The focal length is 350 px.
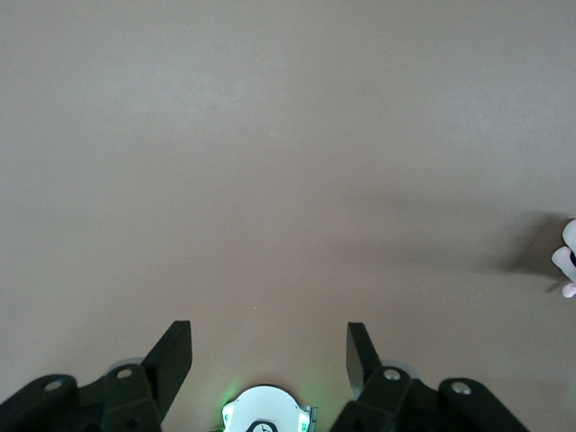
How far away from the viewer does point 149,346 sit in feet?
2.337

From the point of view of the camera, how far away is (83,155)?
63.1 centimetres

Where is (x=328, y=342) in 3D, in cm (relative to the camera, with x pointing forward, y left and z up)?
(69.0, -7.6, -24.3)

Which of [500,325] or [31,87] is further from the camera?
[500,325]

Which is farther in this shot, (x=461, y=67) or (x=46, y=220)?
(x=46, y=220)

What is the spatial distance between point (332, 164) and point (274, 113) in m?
0.133

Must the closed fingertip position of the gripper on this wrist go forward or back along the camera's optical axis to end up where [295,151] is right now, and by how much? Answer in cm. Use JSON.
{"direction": "forward", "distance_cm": 44.7}

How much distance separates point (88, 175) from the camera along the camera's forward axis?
0.639 meters

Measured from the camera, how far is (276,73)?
58.4cm

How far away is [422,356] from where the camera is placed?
68.7cm

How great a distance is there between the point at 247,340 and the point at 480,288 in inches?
18.14

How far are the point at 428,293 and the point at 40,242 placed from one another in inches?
29.72

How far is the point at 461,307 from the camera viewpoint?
66.2 cm

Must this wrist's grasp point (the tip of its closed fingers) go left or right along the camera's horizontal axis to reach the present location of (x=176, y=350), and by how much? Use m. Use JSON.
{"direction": "left", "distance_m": 0.034}

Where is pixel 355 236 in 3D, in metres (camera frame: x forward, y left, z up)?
(0.640, -0.118, -0.030)

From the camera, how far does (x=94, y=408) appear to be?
4.00 inches

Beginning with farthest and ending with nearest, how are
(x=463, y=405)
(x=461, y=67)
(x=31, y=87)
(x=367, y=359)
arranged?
(x=31, y=87) → (x=461, y=67) → (x=367, y=359) → (x=463, y=405)

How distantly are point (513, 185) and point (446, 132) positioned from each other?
0.154 meters

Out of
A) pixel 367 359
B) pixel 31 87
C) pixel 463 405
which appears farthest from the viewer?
pixel 31 87

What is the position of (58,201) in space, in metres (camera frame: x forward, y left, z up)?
(0.653, 0.438, 0.035)

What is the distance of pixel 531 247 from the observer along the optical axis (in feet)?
2.069

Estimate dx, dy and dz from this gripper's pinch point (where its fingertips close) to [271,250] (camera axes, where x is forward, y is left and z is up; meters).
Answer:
(0.489, 0.026, 0.005)

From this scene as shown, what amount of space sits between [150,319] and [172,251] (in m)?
0.154

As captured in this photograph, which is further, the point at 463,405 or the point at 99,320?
the point at 99,320

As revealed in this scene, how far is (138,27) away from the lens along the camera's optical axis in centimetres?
57.9

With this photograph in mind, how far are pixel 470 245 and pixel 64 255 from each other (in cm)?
77.3

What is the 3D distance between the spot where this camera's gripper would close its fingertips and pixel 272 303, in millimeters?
524
